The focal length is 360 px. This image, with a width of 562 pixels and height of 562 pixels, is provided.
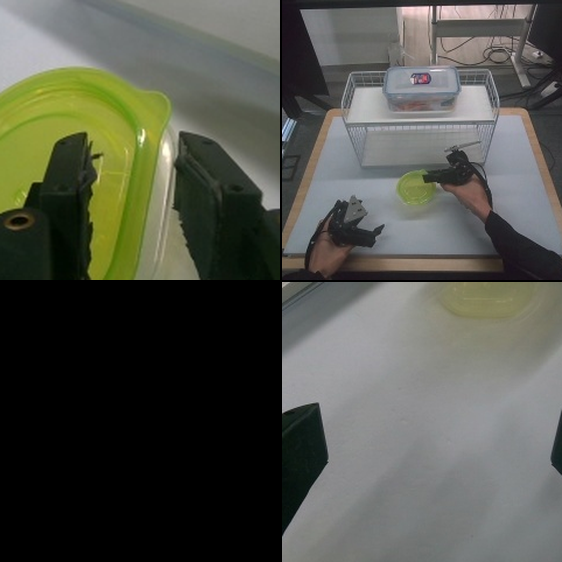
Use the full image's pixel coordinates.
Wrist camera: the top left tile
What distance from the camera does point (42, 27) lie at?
0.279 m

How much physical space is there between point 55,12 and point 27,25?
0.029 metres

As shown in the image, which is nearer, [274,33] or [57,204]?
[57,204]

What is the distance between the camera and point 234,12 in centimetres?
18.2

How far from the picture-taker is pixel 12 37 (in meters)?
0.293

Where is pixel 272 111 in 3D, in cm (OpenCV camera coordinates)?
(5.8, -1.2, 16.5)

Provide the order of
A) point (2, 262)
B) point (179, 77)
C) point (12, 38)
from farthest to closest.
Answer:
point (12, 38) > point (179, 77) > point (2, 262)

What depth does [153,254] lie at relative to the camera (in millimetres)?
155

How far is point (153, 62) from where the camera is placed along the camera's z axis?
0.211 m

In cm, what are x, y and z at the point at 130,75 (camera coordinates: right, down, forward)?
(-0.6, -3.8, 21.3)

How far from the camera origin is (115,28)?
0.239 metres

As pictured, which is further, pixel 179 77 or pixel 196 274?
pixel 179 77

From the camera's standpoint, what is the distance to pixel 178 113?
0.611 ft

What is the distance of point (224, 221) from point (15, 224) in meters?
0.042

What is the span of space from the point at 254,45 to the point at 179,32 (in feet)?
0.156

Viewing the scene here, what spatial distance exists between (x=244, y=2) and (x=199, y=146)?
11.5cm

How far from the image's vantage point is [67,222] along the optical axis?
0.076 m

